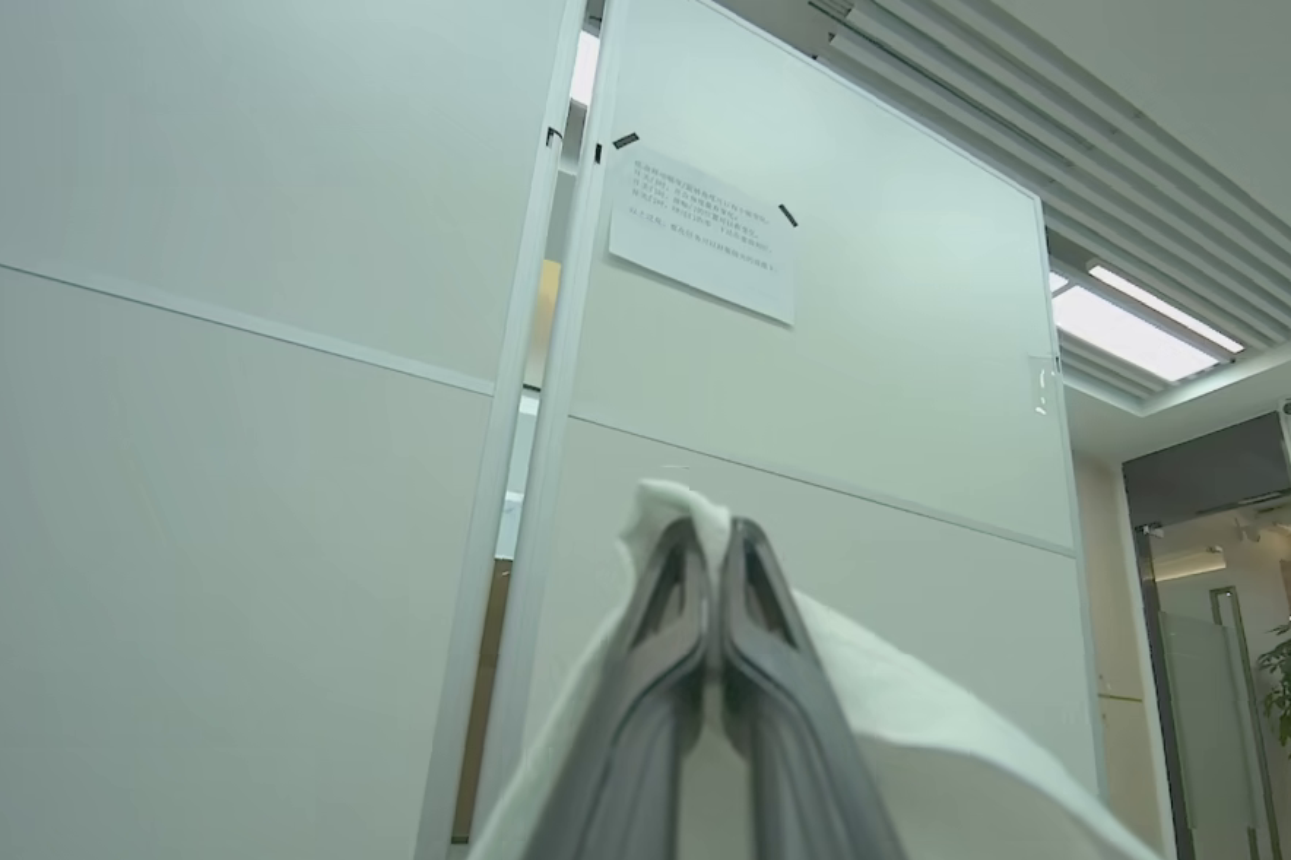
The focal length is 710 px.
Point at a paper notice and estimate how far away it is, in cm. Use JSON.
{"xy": [703, 234], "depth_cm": 103.1}
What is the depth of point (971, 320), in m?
1.330
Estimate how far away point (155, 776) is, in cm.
58.8
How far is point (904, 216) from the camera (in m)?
1.297
